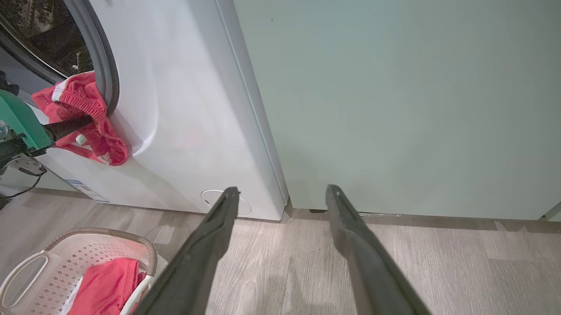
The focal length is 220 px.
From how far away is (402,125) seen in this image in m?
0.24

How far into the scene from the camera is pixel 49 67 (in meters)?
0.39

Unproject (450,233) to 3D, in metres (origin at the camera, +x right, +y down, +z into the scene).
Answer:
(0.341, 0.149, 0.416)

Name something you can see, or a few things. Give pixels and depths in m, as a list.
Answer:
- washing machine (175, 109): 0.277 m

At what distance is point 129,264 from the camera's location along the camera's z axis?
45.8 centimetres

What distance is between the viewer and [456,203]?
12.95 inches

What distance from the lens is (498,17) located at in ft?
0.50

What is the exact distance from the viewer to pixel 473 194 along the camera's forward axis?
306 millimetres

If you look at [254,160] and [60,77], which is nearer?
[254,160]

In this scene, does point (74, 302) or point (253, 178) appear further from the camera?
point (74, 302)

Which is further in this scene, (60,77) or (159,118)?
(60,77)

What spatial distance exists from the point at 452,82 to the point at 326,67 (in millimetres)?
118

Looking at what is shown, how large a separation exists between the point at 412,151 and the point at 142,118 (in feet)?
1.29

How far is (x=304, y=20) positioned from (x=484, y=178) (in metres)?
0.31

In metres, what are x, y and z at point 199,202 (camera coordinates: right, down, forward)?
(-0.183, 0.100, 0.485)

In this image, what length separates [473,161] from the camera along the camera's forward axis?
25.9cm

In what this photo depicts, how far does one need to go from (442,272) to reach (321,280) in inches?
8.50

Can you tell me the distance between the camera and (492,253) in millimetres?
377
